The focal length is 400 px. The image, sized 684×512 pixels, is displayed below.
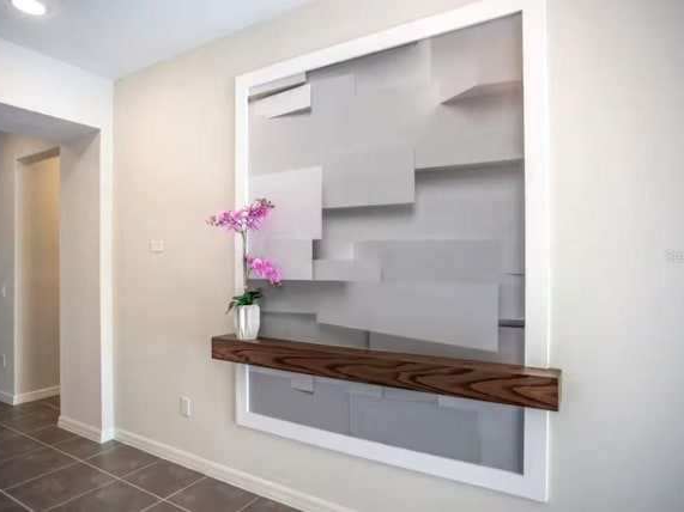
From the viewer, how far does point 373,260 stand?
6.10 feet

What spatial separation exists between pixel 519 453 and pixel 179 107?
8.87 feet

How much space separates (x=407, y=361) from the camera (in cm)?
160

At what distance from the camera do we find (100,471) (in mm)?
2513

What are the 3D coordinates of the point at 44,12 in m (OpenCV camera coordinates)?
(-1.58, -1.30, 2.14)

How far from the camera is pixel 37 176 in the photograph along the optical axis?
12.9 feet

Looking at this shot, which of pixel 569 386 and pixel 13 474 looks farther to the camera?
pixel 13 474

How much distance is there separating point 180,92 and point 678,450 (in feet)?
10.1

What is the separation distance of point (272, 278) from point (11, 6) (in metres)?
1.96

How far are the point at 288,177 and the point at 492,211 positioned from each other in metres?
1.07

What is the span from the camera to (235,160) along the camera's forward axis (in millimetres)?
2286

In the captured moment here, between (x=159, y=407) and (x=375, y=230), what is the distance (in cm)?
199

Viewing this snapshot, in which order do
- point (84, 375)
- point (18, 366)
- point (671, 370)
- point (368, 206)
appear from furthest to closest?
point (18, 366), point (84, 375), point (368, 206), point (671, 370)

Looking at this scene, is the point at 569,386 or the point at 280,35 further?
the point at 280,35

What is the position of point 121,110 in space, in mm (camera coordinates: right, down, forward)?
(-1614, -1068, 2934)

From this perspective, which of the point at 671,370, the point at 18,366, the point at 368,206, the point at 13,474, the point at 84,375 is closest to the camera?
the point at 671,370

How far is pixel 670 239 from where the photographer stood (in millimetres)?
1329

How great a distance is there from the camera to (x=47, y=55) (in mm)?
2599

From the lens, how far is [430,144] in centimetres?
171

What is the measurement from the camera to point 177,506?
212 centimetres

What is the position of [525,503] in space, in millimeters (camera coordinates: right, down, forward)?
(721, 971, 1546)

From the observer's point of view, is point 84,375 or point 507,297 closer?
point 507,297

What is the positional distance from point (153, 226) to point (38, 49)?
128 cm
